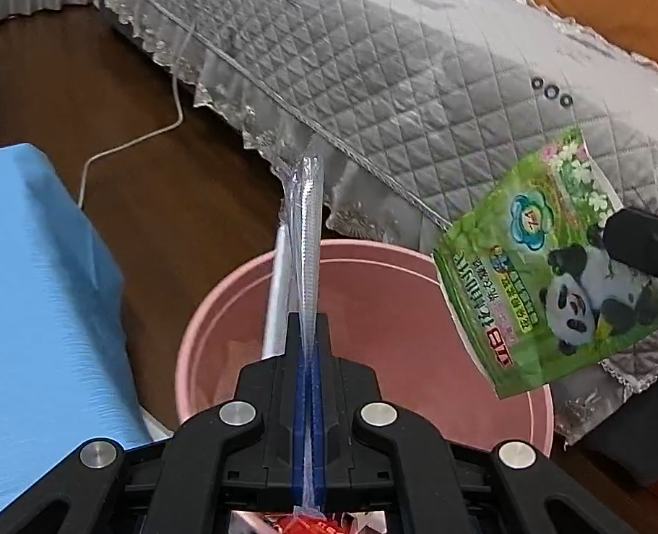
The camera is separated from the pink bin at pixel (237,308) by 31cm.
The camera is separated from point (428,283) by 36cm.
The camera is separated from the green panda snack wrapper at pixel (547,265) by 17cm.
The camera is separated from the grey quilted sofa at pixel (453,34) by 44cm.
